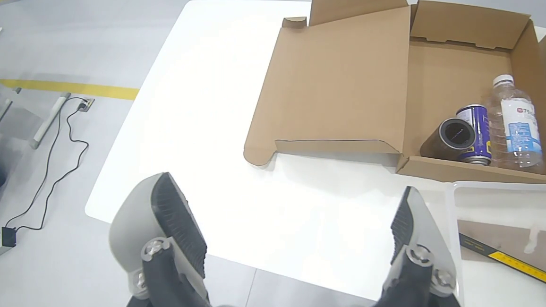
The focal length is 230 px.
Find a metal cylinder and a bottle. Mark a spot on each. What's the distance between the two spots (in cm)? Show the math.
Metal cylinder: pixel (453, 137), depth ≈ 32.7 cm
Bottle: pixel (514, 128), depth ≈ 30.8 cm
Gap across the image ≈ 8.5 cm
Depth gap = 32.7 − 30.8 = 1.9 cm
Total distance = √(gap across the image² + depth gap²) = √(8.5² + 1.9²) = 8.7 cm
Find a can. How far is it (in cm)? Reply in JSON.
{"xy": [476, 114], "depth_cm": 34.1}
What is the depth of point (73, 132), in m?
1.545
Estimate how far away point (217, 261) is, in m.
1.084
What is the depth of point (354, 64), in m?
0.405
